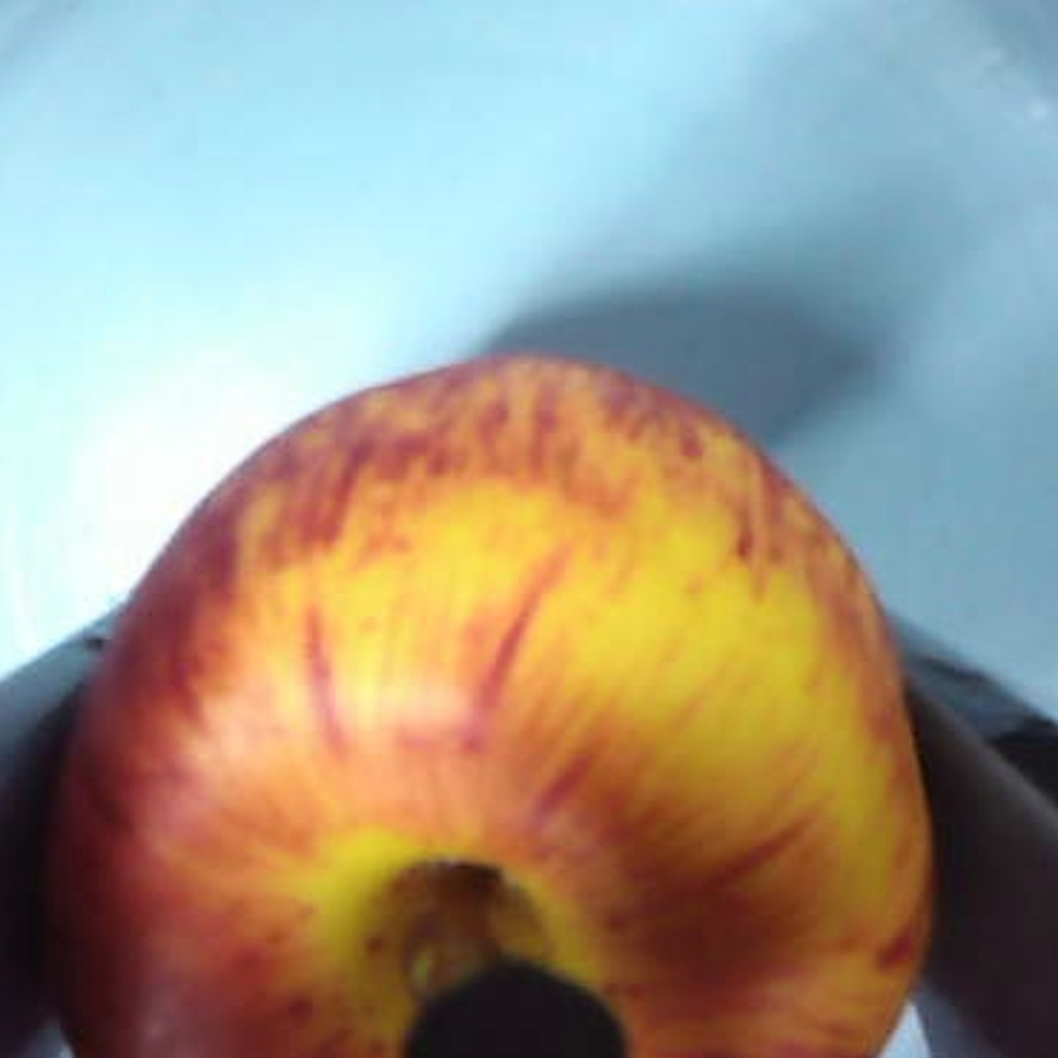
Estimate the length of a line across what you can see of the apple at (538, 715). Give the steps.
Physical size ≈ 5.9 cm
Edges: (78, 715), (904, 715)
Apparent size = 904 - 78 = 826 px
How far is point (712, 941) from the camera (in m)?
0.083
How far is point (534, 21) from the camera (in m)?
0.154
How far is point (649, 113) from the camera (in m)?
0.154
